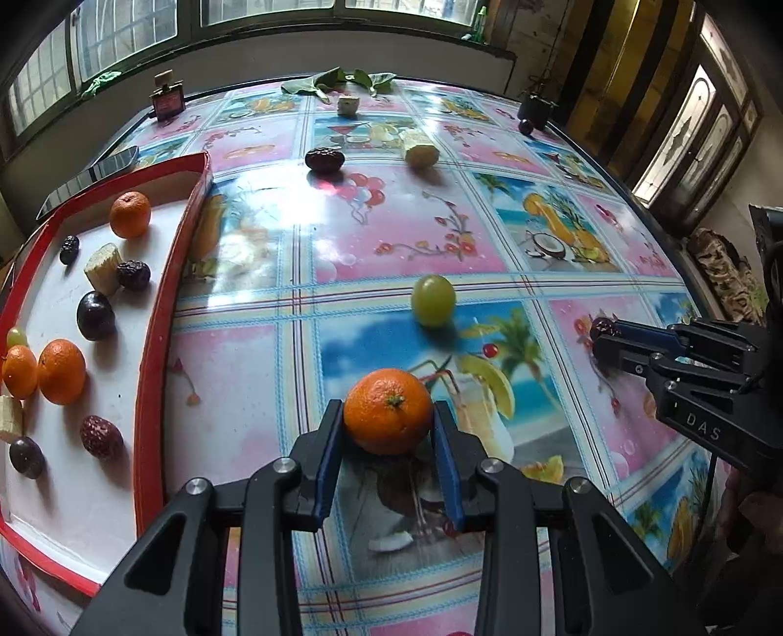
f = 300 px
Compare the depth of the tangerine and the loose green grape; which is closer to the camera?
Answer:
the tangerine
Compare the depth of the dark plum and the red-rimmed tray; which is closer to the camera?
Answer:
the red-rimmed tray
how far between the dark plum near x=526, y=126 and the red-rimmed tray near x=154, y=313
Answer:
19.7 inches
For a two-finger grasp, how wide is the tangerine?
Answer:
1.3 inches
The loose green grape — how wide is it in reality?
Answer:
0.9 inches
